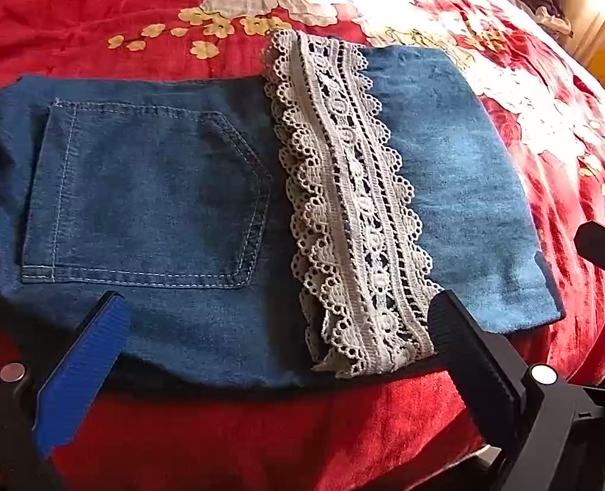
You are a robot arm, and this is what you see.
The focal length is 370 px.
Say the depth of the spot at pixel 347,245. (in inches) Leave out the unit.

6.5

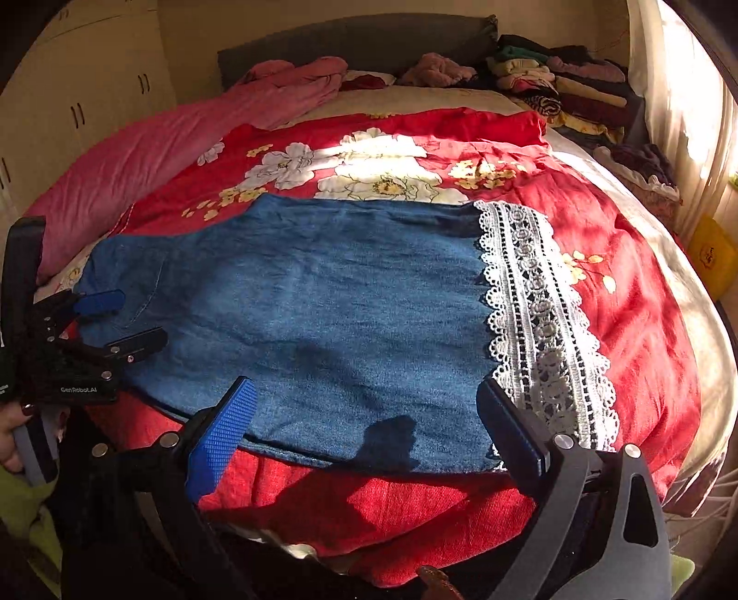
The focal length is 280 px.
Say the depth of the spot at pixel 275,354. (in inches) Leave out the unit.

6.7

